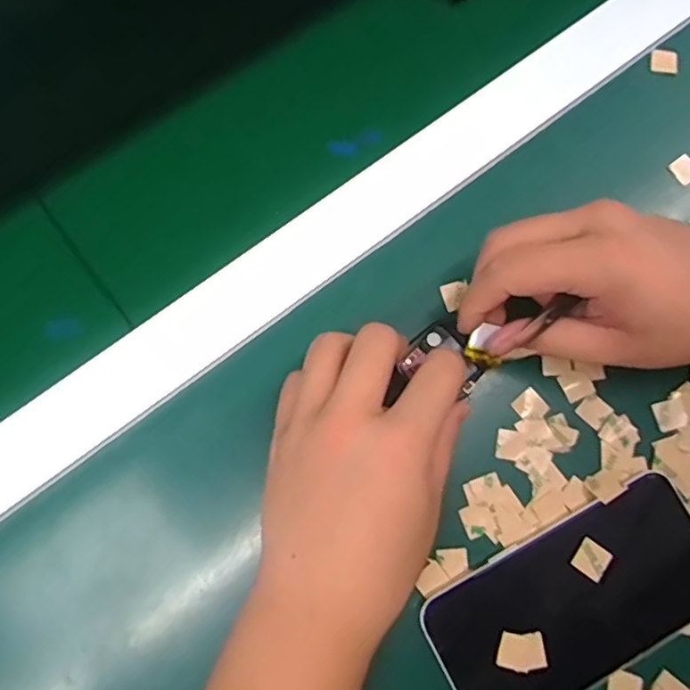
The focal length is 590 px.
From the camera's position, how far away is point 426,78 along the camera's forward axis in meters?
0.366

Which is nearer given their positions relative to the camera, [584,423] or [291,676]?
[291,676]

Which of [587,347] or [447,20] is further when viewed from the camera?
[447,20]

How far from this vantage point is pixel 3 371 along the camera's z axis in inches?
12.23

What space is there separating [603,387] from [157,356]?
1.611 feet

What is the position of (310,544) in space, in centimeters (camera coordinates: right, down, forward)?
(-1.4, 8.2, 24.3)

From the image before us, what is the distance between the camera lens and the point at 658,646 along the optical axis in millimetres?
297

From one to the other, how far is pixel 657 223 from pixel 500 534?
165 millimetres

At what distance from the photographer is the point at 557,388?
321mm

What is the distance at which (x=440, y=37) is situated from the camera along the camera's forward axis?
36.9 cm

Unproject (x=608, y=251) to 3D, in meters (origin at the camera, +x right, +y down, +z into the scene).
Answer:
(0.111, -0.039, 0.253)

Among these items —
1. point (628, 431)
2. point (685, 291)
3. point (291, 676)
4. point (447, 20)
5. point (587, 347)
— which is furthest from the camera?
point (447, 20)

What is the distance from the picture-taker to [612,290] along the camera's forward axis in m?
0.257

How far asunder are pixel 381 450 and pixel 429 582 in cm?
9.8

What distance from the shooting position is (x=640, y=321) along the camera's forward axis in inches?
10.43

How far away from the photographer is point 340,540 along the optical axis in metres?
0.240

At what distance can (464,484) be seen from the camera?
0.306 meters

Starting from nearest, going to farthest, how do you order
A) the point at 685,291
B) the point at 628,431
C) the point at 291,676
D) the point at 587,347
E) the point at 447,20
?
the point at 291,676 → the point at 685,291 → the point at 587,347 → the point at 628,431 → the point at 447,20

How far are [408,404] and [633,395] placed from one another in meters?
0.151

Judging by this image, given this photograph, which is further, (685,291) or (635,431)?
(635,431)

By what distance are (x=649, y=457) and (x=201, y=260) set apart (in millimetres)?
264

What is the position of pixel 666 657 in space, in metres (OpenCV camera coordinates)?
(0.158, 0.154, 0.296)

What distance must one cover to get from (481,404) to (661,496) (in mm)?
101
